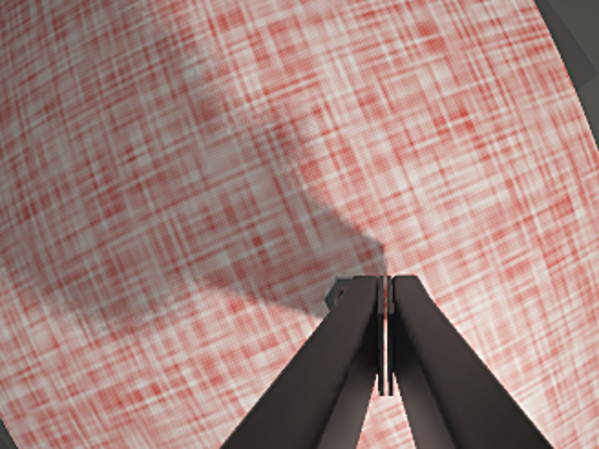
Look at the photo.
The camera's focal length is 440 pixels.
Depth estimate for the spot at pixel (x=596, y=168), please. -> around 0.128 m
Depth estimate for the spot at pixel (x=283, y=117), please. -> around 0.129 m
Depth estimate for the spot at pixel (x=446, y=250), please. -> around 0.129 m
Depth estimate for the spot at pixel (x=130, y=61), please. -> around 0.129 m
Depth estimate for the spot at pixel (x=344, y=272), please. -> around 0.129 m
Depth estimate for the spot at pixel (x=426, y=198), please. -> around 0.129 m
